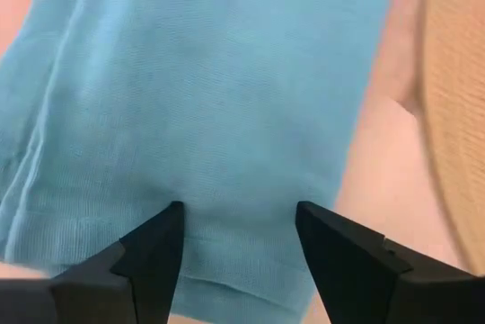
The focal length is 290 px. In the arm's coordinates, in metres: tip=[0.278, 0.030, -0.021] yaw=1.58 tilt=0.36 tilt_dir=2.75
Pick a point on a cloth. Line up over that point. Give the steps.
Cloth: at (168, 100)
Spot straight below the gripper: (240, 214)
Offset right in the picture ≈ -0.028 m
Offset up in the picture ≈ 0.044 m
Picture right, in the arm's axes = (cos(yaw), sin(yaw)) = (cos(1.58), sin(1.58)) = (-0.009, 1.000)
Picture up, in the arm's axes = (-sin(yaw), cos(yaw)) = (-1.000, -0.009)
Move = offset right × picture right + offset up × picture up = -0.028 × (-0.009, 1.000) + 0.044 × (-1.000, -0.009) = (-0.044, -0.028) m
Goal = tip + move = (0.278, 0.030) + (-0.044, -0.028) = (0.234, 0.002) m
Distance to move = √((-0.044)² + (-0.028)²) = 0.052 m
Lined up to begin with (within 0.02 m)? 0.052 ≥ 0.02, so no
